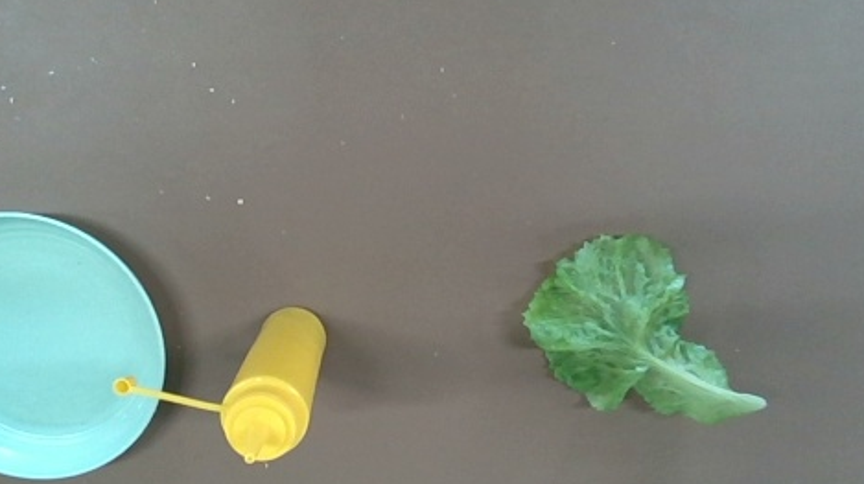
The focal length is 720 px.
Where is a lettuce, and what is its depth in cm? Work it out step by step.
Pixel: (603, 317)
Endpoints: (574, 254), (675, 413)
Size in the image = √((675 - 574)² + (413 - 254)²) = 188 px
Physical size ≈ 13.7 cm
Distance from the camera = focal length × physical size / size in the image = 720 × 13.7 / 188 = 52.5 cm
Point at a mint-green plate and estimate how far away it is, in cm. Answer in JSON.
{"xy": [17, 317], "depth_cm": 51.5}
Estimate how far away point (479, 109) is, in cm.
47.9
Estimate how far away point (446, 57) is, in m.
0.471
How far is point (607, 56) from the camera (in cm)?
46.9
